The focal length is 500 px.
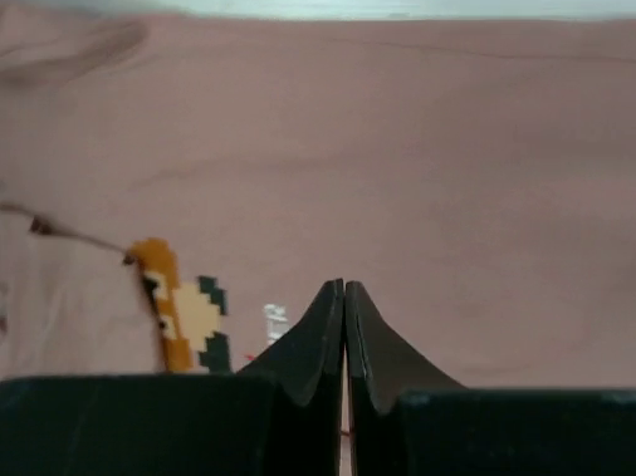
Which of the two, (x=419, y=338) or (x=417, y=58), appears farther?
(x=419, y=338)

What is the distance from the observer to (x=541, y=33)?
195 mm

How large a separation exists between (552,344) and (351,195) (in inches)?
5.02

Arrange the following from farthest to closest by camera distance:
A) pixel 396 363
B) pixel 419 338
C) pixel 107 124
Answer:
pixel 107 124
pixel 419 338
pixel 396 363

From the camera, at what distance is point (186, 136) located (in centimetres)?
30.8

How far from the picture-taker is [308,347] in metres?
0.09

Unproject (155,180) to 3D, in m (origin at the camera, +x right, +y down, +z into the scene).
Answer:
(-0.107, -0.038, 0.332)

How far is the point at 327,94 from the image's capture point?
0.25m

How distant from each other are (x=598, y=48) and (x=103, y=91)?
29.0 centimetres

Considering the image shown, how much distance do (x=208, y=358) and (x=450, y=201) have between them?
0.730 feet

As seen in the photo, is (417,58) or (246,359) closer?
(417,58)

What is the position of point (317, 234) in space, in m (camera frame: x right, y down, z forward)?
(0.000, -0.002, 0.284)

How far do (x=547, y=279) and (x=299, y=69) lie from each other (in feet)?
0.53

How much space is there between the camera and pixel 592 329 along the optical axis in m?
0.23

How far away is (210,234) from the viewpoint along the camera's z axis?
1.063ft

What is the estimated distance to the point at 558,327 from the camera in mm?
235

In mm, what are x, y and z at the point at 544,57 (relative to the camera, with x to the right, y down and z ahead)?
(94, -75, 198)

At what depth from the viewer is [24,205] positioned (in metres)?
0.41

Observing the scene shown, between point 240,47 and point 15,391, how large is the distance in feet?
0.85

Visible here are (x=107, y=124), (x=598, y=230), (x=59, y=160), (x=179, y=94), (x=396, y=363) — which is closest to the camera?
(x=396, y=363)

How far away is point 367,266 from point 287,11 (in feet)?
0.46

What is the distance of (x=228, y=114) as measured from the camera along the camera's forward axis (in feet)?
0.94

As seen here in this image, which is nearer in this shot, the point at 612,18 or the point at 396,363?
the point at 396,363
